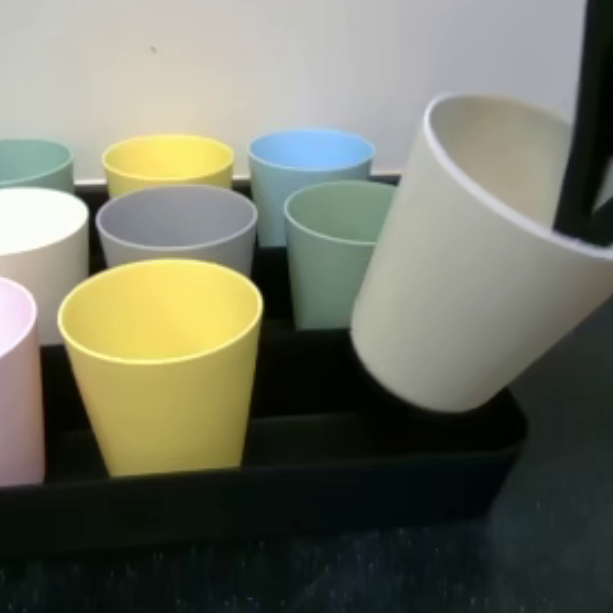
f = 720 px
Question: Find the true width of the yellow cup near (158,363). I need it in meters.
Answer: 0.063 meters

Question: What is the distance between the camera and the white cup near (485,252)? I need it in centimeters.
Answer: 18.9 centimeters

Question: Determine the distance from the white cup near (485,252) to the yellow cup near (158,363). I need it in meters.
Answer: 0.109 meters

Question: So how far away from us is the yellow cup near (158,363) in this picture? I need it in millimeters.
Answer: 236 millimeters

